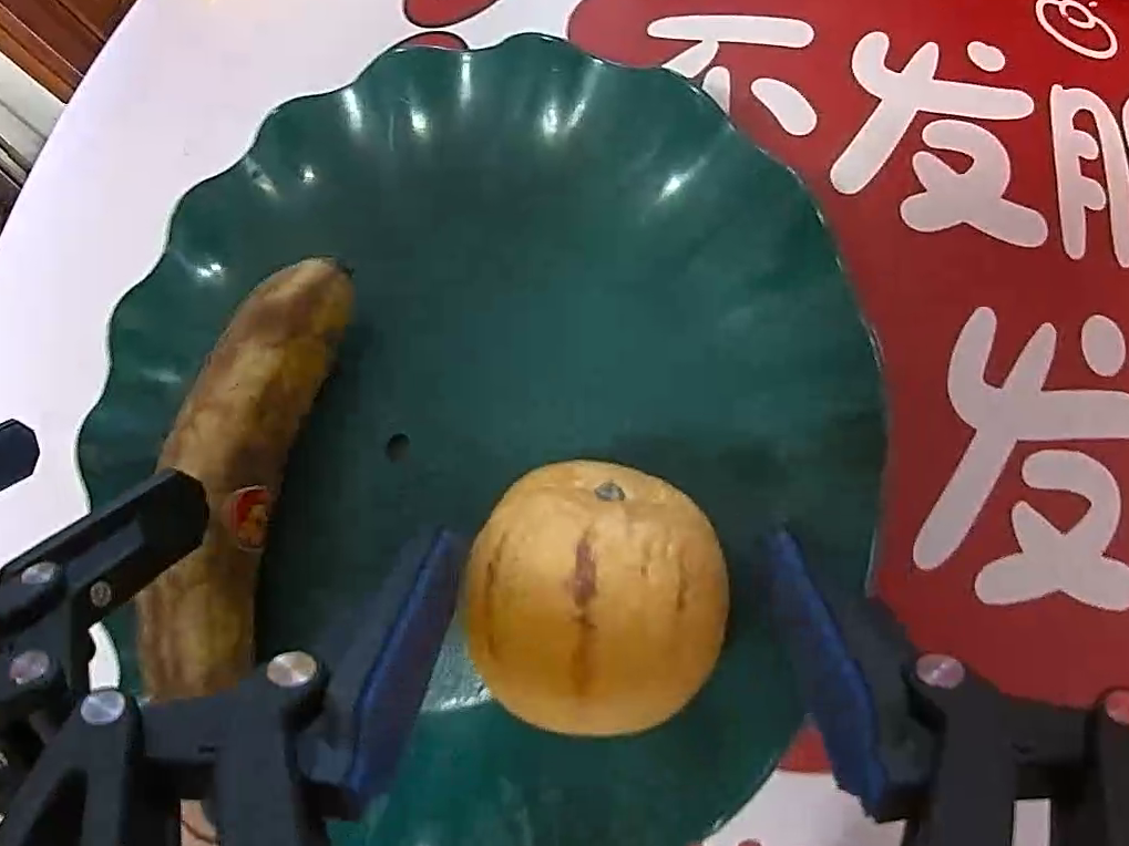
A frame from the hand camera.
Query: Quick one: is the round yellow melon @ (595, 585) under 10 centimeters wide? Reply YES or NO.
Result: YES.
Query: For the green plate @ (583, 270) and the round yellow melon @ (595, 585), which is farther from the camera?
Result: green plate
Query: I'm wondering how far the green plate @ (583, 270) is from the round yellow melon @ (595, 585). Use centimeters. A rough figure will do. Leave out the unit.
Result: 10
